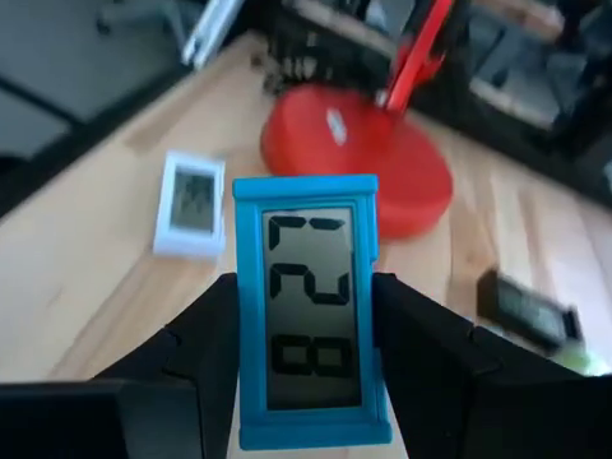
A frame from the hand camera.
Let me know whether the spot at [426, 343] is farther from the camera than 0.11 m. No
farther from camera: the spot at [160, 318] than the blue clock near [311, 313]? Yes
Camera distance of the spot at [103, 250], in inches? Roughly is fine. From the viewpoint of this photo, the spot at [103, 250] is 8 in away.
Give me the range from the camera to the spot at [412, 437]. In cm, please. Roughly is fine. The spot at [412, 437] has a depth from the camera of 8 cm.
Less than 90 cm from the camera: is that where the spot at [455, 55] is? Yes
